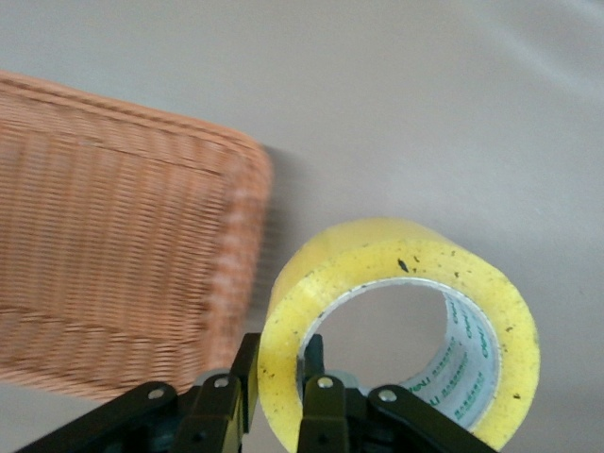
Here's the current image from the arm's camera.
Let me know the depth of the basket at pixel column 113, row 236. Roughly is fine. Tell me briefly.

About 0.34 m from the camera.

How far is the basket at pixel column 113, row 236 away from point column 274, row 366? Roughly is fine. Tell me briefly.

About 0.27 m.

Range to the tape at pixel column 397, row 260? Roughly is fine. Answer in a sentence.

It's about 0.13 m away.

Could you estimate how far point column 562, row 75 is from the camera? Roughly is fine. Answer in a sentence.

It's 0.35 m away.

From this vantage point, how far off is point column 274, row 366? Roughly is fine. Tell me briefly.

Looks like 0.14 m.

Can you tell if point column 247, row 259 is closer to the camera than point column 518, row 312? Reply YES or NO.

NO

